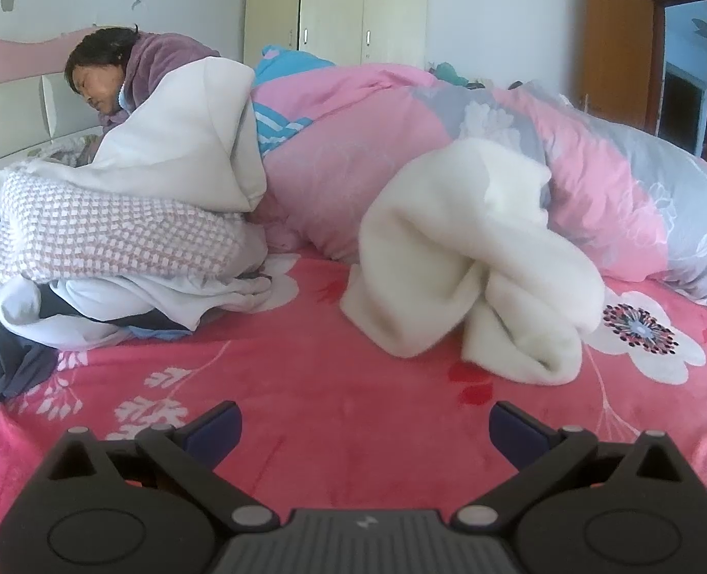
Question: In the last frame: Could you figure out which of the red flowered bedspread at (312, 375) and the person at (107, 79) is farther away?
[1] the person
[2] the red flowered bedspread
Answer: 1

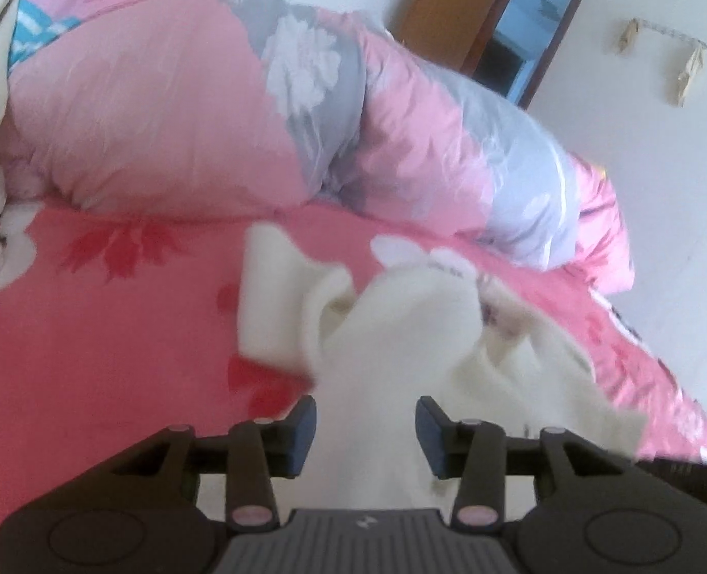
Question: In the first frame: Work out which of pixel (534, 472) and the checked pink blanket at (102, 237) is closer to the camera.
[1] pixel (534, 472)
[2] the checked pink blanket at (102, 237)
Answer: 1

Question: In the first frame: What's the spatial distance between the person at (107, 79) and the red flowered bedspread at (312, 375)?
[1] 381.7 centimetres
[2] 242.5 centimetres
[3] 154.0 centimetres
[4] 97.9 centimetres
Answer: 4

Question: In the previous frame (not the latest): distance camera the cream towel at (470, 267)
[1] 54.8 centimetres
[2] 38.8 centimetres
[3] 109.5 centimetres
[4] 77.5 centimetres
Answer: 2

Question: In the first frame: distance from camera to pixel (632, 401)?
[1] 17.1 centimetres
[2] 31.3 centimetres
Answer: 2

